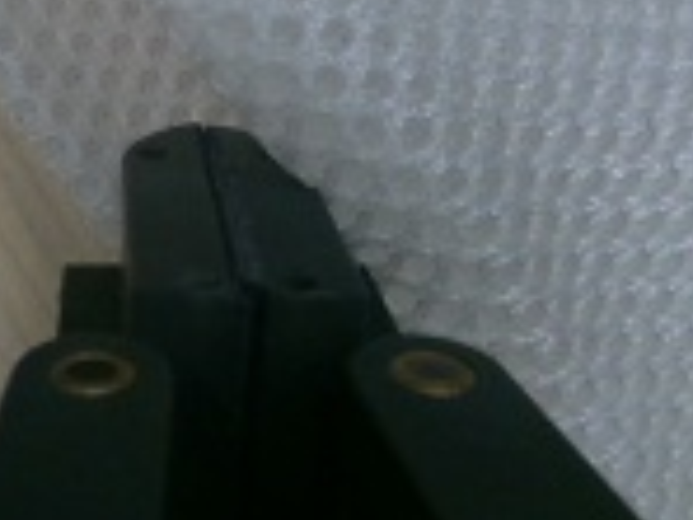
What's the distance from my viewpoint to pixel <540, 35>? Reply in plain English.
Roughly 114 mm.
What's nearer the camera in this picture, pixel <325, 58> or pixel <208, 517>? Reply in plain English.
Should be pixel <208, 517>.
As seen in the photo, which lies farther from the camera: pixel <611, 180> or pixel <367, 466>? Reply in plain English.
Pixel <611, 180> is further.
How far apart, point to point, are pixel <53, 189> and pixel <367, 466>? Reply in plain English.
Roughly 58 mm.
Give me the depth of pixel <11, 334>. Reply in plain English.
Estimated at 107 mm.
